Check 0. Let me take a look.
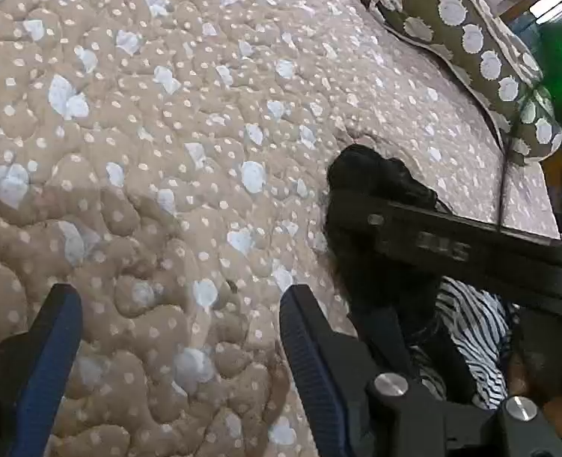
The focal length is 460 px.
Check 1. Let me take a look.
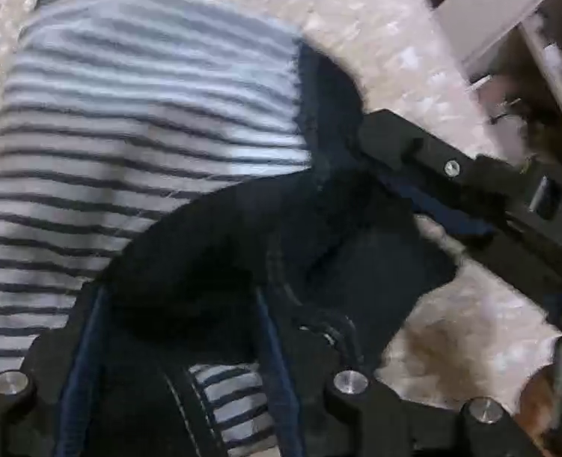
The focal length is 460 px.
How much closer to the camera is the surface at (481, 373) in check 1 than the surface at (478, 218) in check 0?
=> 16.0 cm.
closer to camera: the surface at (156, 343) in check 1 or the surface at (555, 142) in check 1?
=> The surface at (156, 343) in check 1.
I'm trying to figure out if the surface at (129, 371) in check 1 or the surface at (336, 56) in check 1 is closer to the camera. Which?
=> The surface at (129, 371) in check 1.
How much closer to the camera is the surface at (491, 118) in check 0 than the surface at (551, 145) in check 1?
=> 81.9 cm.
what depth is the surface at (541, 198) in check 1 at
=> 11.2 cm.
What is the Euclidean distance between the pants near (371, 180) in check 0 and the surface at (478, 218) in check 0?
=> 24.1 cm.
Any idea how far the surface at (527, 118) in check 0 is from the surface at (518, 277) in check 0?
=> 50.9 cm.
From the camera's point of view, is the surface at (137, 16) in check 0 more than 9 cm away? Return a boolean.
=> True
